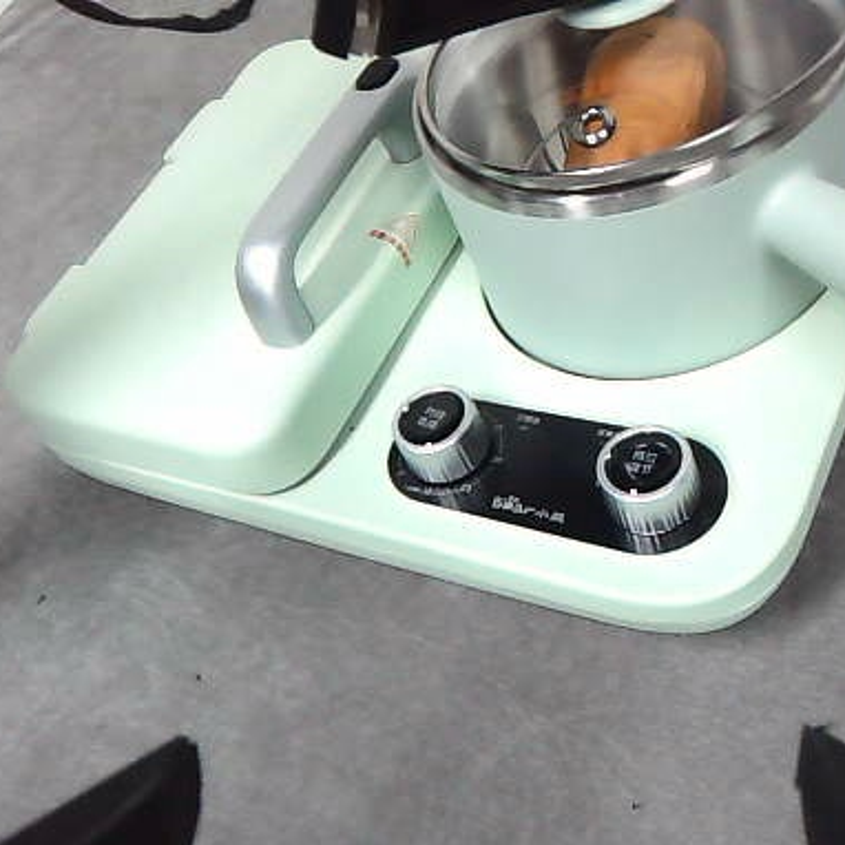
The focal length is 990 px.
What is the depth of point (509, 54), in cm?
36.5
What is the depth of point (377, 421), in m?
0.406
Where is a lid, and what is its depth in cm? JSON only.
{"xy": [596, 98], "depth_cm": 35.0}
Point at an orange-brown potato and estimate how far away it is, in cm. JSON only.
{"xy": [660, 67], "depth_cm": 34.7}
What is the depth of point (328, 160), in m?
0.394
